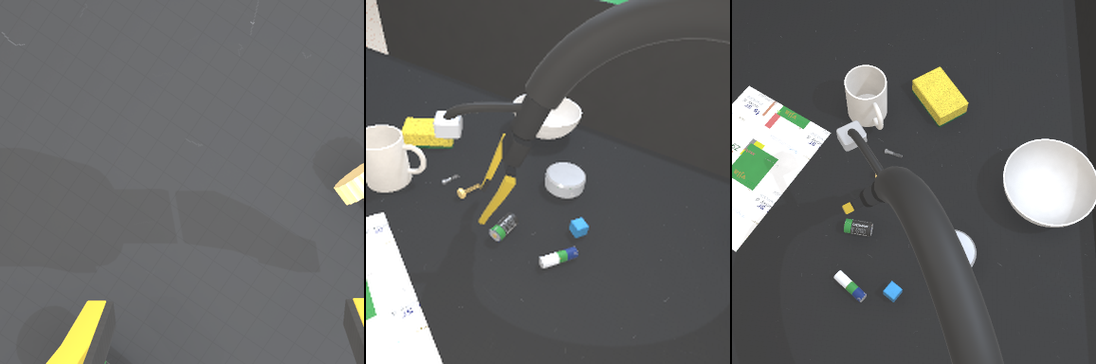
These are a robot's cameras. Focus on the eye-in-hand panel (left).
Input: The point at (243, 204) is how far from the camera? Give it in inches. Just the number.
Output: 6.8
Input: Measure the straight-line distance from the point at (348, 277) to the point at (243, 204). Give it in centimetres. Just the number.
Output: 4.7
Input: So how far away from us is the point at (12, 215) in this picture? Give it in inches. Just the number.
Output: 7.2
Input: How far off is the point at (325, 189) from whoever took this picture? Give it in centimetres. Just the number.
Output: 17.1
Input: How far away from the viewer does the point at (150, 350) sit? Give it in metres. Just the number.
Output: 0.178
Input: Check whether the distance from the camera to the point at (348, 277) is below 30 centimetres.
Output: yes
